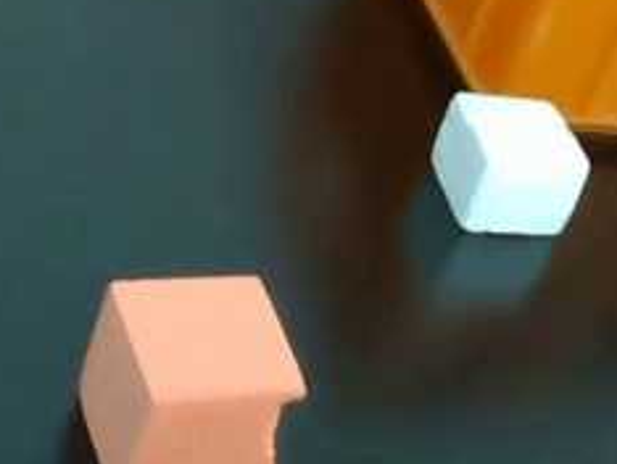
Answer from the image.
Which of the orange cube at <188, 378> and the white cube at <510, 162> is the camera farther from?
The white cube.
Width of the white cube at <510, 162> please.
~50 millimetres.
